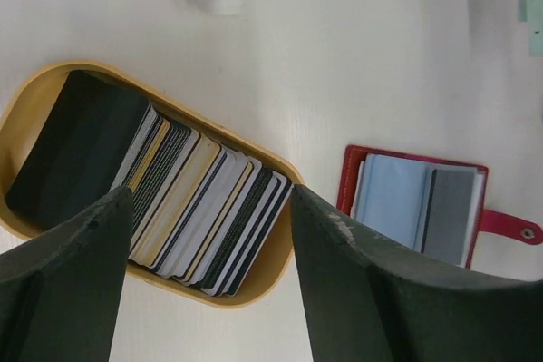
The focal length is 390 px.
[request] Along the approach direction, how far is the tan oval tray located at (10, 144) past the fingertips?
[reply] 59 mm
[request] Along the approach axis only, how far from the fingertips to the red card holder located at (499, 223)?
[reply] 97 mm
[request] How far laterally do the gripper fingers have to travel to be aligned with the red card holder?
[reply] Right: 275 mm
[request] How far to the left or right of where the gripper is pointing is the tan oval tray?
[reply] Left: 112 mm
